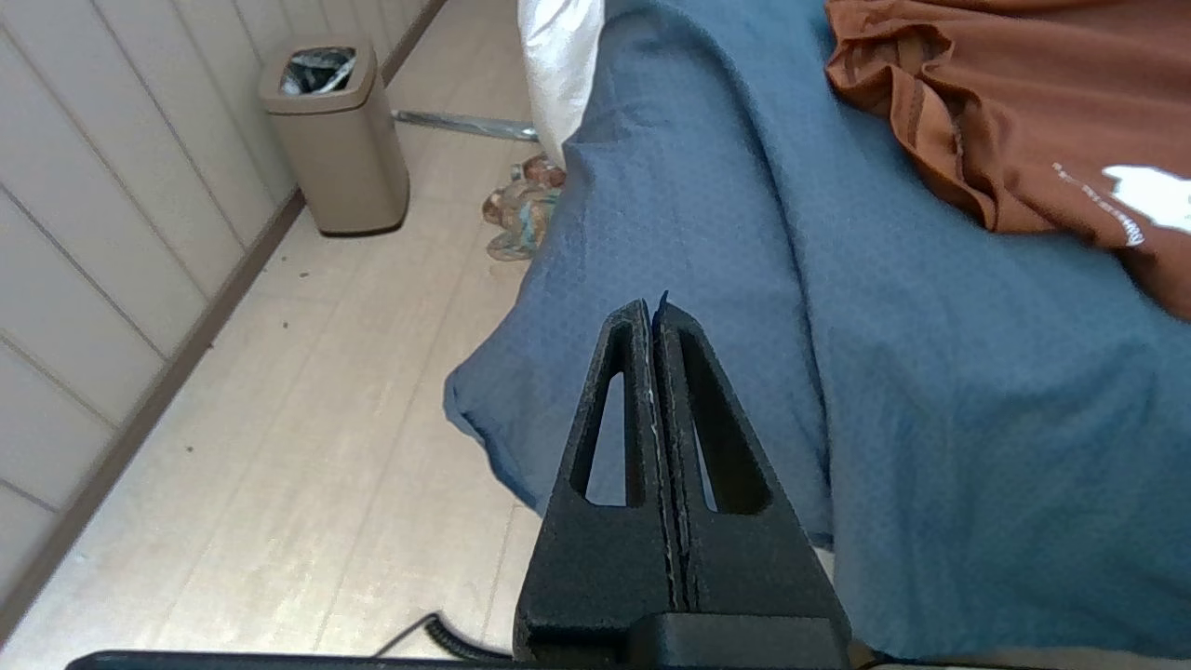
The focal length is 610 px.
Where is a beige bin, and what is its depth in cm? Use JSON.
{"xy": [332, 124], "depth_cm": 107.9}
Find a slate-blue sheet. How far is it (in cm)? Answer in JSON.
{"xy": [956, 364], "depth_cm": 32.3}
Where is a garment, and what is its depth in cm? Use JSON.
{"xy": [1027, 89], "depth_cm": 42.3}
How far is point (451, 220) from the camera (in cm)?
132.1
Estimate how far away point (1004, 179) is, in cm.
35.7
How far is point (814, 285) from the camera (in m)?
0.33
